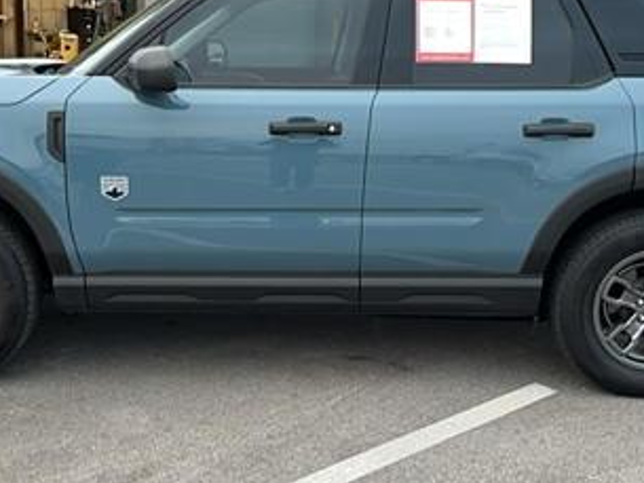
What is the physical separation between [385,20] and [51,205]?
1.62 meters

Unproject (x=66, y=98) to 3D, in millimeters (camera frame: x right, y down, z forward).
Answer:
(-1059, -596, 4366)

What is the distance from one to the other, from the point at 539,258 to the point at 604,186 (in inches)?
16.2

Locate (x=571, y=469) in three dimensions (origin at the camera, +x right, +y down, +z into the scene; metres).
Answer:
(0.92, 0.84, 3.89)

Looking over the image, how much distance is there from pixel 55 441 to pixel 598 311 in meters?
2.33

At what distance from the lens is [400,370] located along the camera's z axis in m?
4.94

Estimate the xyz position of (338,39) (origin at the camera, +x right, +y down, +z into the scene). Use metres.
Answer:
(0.07, -0.87, 4.50)

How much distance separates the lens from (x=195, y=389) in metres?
4.63

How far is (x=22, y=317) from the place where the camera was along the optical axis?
14.9 feet

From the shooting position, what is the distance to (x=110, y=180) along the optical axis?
4390mm

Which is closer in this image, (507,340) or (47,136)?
(47,136)

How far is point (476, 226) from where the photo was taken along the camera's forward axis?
14.7ft

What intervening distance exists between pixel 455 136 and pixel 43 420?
204cm

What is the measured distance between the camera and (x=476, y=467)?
3.88 meters

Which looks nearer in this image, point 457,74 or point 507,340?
point 457,74

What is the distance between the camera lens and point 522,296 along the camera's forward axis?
4.57 meters

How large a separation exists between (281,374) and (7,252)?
133 centimetres

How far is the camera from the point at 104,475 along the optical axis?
12.3ft

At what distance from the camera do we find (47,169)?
4.38 metres

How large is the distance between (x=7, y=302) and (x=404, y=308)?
1.69 meters

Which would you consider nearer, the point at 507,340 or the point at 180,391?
the point at 180,391
